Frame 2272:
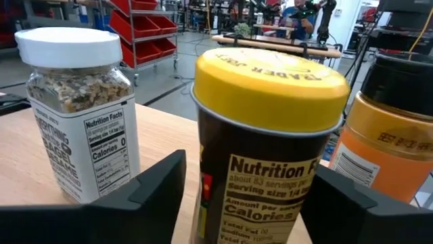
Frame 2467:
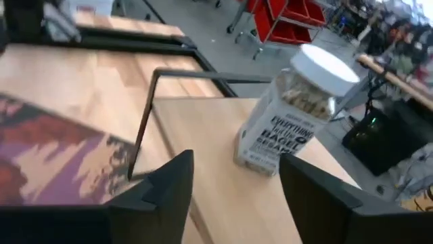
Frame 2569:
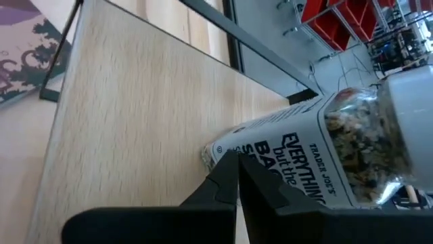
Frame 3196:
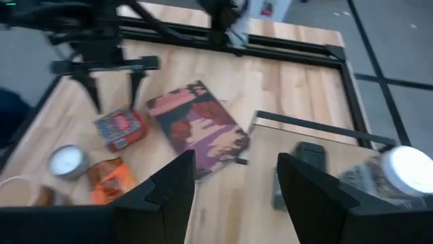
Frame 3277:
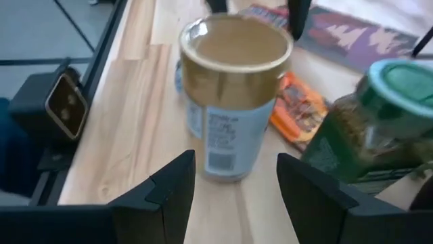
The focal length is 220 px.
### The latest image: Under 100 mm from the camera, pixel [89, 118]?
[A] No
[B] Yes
A

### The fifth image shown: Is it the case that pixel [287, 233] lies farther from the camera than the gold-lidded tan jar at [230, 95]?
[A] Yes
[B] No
A

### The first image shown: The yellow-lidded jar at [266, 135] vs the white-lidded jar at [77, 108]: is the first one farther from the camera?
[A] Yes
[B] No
B

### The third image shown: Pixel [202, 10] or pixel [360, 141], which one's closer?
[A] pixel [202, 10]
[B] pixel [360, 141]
B

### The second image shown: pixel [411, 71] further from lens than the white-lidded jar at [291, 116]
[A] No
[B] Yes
B

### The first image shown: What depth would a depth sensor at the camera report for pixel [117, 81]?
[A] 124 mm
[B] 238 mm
A

